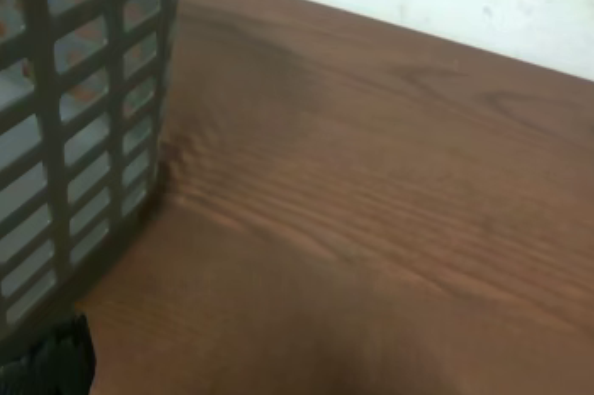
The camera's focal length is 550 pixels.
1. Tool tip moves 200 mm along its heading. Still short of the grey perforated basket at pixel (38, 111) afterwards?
Nope.
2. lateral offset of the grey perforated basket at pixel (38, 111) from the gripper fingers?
108 mm left.
